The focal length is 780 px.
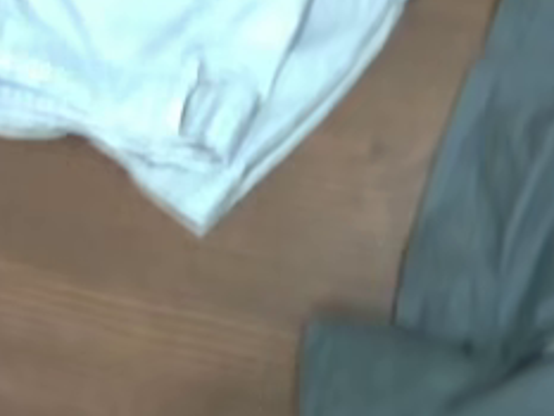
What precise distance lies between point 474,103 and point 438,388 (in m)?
0.173

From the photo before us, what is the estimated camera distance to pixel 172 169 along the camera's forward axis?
470 millimetres

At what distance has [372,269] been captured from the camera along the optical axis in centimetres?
45.6

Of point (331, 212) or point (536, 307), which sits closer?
point (536, 307)

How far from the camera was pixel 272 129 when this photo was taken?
46.0cm

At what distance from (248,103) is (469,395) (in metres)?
0.210

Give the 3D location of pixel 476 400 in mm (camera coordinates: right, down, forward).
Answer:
(114, 110, 426)

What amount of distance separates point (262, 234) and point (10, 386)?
0.580ft

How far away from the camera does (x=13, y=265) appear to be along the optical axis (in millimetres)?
507

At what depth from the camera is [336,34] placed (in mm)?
464

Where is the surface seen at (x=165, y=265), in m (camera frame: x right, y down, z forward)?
(-0.065, 0.035, 0.485)

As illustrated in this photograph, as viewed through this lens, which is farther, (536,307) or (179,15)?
(179,15)

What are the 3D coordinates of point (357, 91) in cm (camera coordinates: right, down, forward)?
(5.1, -7.1, 48.1)

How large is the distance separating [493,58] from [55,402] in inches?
13.22

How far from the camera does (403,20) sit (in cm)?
48.5

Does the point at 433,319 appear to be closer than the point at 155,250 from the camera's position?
Yes

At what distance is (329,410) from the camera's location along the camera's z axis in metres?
0.443

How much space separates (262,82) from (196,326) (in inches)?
5.89

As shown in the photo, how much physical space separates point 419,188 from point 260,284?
111mm

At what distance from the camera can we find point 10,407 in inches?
19.22

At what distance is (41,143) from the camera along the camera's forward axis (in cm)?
52.0
